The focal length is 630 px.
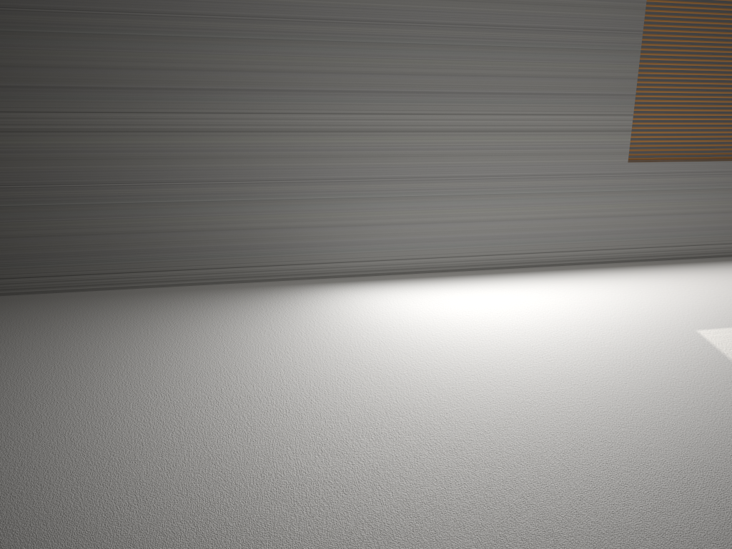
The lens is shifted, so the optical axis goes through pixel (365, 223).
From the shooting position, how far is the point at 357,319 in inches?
123

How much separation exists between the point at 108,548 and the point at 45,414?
31.1 inches

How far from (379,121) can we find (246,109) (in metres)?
0.75

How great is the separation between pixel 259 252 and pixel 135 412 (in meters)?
1.47

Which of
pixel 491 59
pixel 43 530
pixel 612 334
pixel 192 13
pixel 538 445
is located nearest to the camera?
pixel 43 530

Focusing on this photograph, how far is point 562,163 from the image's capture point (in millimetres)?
3904

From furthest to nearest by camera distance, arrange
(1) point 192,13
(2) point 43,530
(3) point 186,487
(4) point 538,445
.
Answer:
1. (1) point 192,13
2. (4) point 538,445
3. (3) point 186,487
4. (2) point 43,530

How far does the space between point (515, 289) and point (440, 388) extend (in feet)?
4.32

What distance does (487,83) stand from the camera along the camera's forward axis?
145 inches

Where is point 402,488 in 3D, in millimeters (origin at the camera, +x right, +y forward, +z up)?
(108, 1861, -779)

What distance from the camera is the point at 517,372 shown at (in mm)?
2598

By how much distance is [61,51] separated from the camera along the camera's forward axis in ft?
10.3

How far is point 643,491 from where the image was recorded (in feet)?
6.13

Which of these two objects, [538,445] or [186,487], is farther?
[538,445]

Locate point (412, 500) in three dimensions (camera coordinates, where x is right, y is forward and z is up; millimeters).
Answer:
(132, 1809, -791)

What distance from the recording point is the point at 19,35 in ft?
10.1

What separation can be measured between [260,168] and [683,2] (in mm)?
2795

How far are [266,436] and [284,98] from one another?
1.93 m

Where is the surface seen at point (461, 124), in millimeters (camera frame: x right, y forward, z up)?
(559, 3702, 585)

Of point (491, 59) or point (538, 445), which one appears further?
point (491, 59)

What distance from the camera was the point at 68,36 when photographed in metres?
3.14

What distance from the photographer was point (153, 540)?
1637 millimetres

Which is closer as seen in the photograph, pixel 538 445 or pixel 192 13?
pixel 538 445
